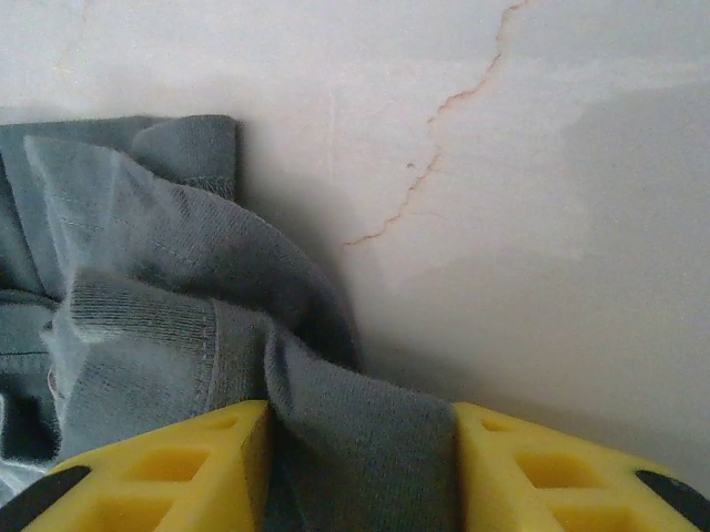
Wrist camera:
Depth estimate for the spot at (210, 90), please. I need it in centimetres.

I'd estimate 11.7 centimetres.

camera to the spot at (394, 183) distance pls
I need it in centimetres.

It's roughly 9.5 centimetres from the lens.

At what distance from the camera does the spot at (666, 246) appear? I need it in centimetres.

About 7.2 centimetres from the camera.

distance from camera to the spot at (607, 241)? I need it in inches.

Maybe 3.0 inches.

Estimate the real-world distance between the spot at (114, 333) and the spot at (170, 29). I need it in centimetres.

Around 8.5 centimetres, point to point.

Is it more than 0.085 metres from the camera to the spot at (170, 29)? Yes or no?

Yes

